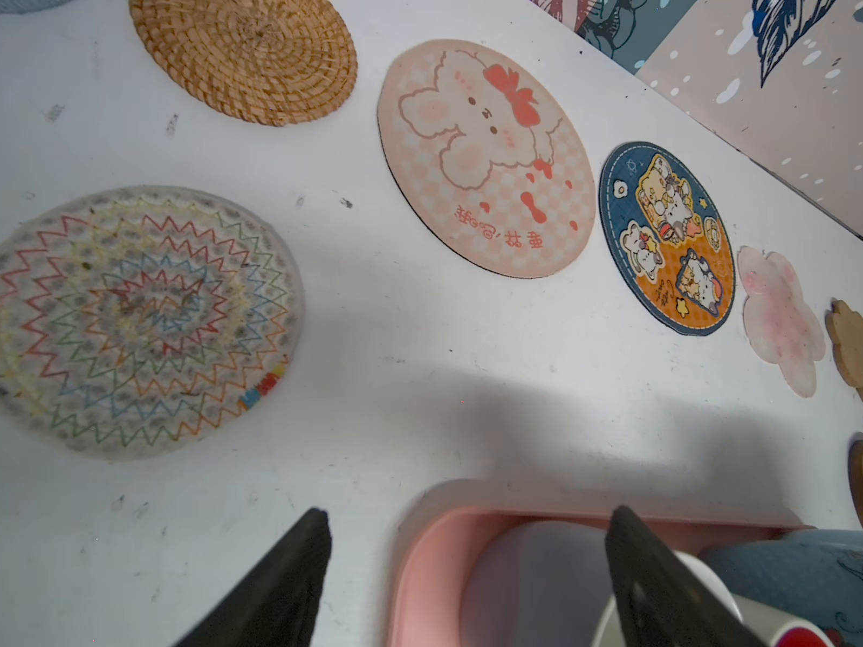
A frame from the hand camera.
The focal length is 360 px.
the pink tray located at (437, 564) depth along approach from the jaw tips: 4 centimetres
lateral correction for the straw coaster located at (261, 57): Left by 11 centimetres
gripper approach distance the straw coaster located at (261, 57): 17 centimetres
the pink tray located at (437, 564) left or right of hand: Left
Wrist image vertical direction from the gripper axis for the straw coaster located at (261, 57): Up
